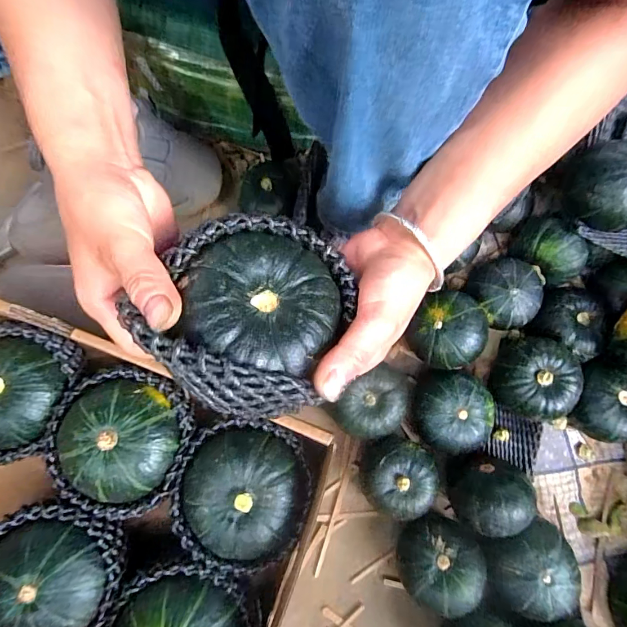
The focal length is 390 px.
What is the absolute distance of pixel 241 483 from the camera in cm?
30.4

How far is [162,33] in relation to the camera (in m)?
0.425

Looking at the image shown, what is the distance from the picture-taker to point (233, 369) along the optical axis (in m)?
0.196

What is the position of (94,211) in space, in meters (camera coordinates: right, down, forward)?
(-0.119, -0.055, 0.219)

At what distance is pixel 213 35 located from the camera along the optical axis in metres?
0.431

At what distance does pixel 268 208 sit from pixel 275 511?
342mm

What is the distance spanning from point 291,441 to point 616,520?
0.420m

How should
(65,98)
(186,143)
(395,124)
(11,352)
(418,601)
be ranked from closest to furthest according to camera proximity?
(395,124) < (65,98) < (11,352) < (418,601) < (186,143)

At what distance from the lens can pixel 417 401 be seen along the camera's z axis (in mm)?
457

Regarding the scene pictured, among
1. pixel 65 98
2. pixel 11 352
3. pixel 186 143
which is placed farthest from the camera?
pixel 186 143

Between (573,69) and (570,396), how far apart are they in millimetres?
320

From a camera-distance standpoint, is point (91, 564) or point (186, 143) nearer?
point (91, 564)

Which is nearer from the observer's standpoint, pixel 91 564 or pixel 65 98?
pixel 65 98

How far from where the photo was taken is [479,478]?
0.412 metres

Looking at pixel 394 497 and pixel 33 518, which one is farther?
pixel 394 497

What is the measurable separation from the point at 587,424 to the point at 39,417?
1.840 ft

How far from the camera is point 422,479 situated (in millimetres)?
412

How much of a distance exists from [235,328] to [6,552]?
280 mm

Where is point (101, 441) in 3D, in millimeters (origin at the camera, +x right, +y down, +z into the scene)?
(-166, 101, 310)

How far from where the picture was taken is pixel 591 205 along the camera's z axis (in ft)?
1.364

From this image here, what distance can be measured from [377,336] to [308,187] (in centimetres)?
29.2

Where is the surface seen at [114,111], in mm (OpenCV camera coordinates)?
(-123, -125, 250)

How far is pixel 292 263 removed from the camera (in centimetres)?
22.7
